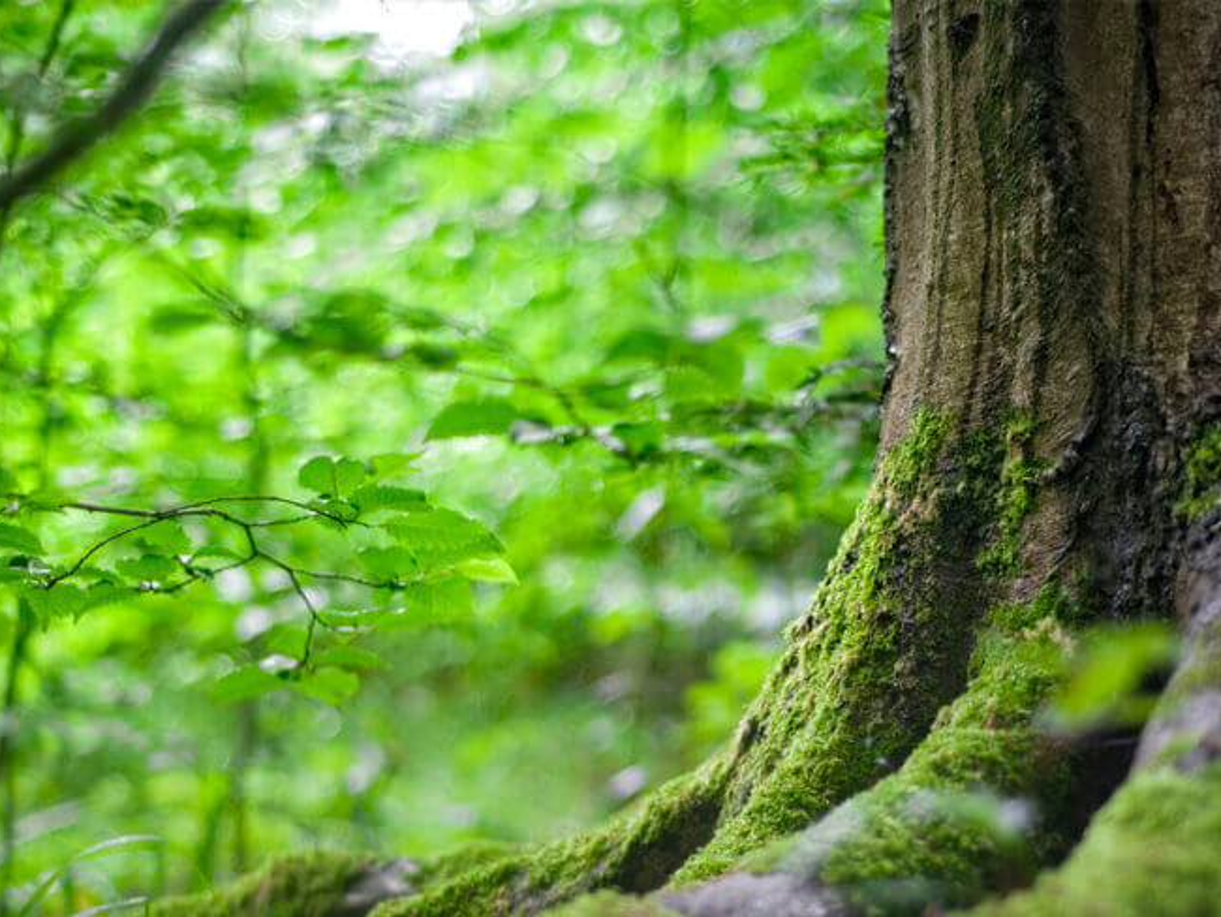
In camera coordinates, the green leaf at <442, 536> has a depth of 25 inches.
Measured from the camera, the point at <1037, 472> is 24 inches away.
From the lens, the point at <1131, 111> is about 25 inches away.
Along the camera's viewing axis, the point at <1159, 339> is 24 inches out.
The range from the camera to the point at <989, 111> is 26 inches.
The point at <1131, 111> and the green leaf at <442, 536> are 17 inches apart.
